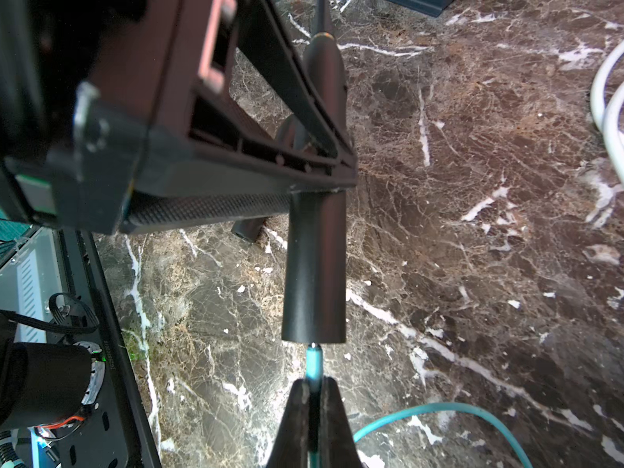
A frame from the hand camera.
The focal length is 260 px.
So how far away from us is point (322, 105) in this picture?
Estimated at 3.8 inches.
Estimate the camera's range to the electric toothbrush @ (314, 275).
It's roughly 3.9 inches from the lens.
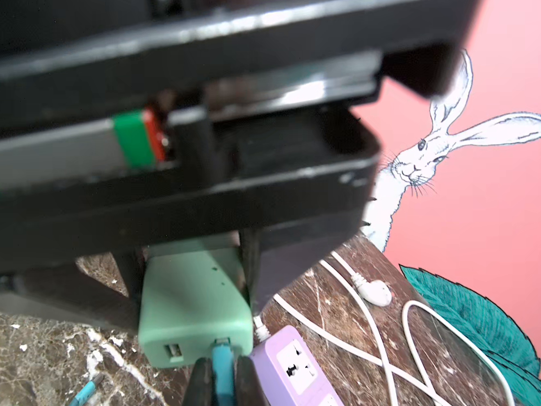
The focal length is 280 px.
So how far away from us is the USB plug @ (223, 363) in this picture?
Estimated at 3.3 inches.
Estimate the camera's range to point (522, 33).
It's roughly 18.1 inches from the lens.
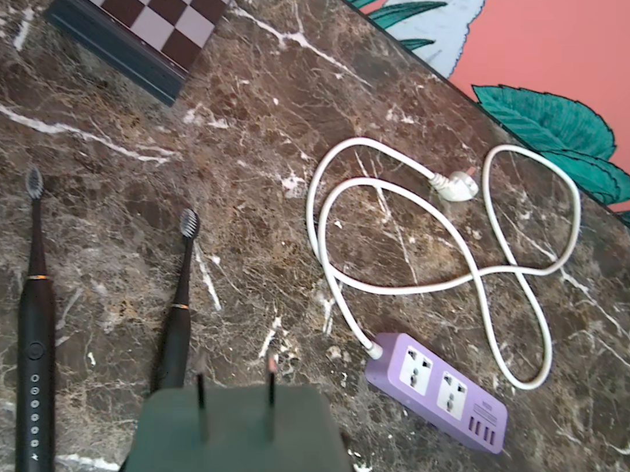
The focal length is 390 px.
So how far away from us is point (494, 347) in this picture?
Estimated at 19.8 inches.
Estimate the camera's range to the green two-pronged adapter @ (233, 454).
It's roughly 2.6 inches from the lens.
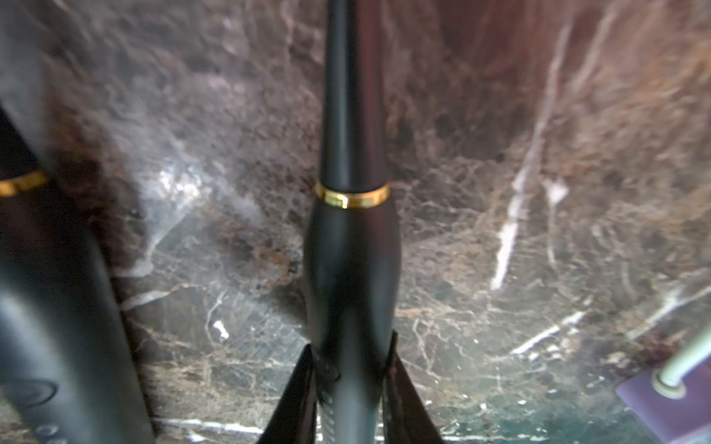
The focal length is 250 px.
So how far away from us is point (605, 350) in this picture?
Estimated at 5.7 inches.
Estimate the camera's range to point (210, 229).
It's roughly 2.8 inches from the lens.
